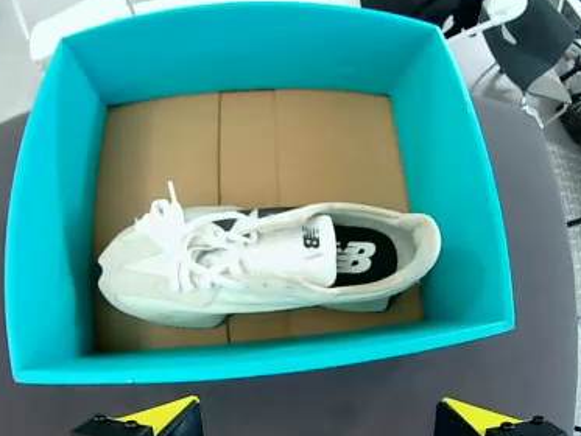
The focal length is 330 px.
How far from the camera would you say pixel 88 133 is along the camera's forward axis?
29.9 cm

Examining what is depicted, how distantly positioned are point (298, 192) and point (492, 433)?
0.304 metres

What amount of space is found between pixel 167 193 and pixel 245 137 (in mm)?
103

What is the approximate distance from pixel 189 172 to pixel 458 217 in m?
0.272

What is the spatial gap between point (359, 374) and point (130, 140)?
0.363 m

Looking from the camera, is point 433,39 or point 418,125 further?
point 418,125

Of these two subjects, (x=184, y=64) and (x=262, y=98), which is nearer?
(x=184, y=64)

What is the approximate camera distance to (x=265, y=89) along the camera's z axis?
1.239 ft

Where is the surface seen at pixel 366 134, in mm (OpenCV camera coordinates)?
(88, -102, 377)

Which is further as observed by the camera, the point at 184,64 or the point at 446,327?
the point at 184,64

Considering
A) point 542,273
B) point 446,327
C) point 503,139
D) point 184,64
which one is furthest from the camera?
point 503,139

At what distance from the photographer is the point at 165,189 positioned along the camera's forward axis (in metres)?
0.332

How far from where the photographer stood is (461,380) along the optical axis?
12.29 inches

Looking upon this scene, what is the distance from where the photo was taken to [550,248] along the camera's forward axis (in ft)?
1.258

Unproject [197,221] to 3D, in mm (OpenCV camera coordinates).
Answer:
(-70, 1, 239)

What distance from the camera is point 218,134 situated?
355 millimetres

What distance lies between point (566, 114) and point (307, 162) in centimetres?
216.8

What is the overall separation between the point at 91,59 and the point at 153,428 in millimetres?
344

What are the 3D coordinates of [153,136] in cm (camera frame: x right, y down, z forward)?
(-15.6, -9.9, 34.7)

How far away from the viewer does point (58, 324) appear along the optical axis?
213 mm

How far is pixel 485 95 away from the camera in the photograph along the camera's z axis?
4.813 ft

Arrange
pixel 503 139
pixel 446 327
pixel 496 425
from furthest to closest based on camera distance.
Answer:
pixel 503 139 → pixel 446 327 → pixel 496 425

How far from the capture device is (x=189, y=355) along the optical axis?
0.741 feet
